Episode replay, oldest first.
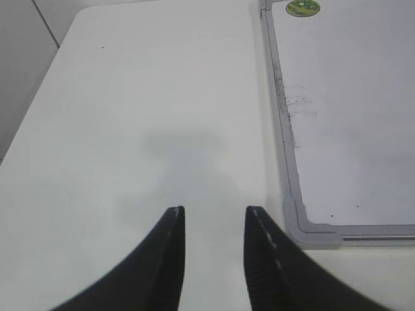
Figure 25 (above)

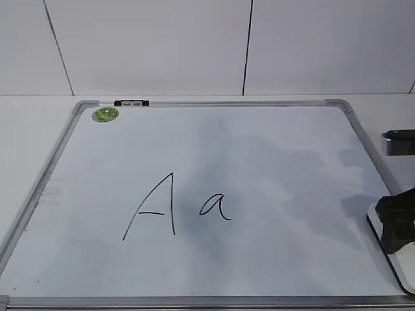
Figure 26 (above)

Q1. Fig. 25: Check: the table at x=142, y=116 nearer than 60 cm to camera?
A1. yes

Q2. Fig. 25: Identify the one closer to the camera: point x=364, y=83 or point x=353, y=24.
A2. point x=364, y=83

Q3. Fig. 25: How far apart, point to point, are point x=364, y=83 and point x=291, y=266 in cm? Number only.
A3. 40.4

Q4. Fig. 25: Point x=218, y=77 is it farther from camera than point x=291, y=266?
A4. yes

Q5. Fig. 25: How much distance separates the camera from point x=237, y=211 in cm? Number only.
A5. 33.6

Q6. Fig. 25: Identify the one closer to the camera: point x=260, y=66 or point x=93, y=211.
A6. point x=93, y=211

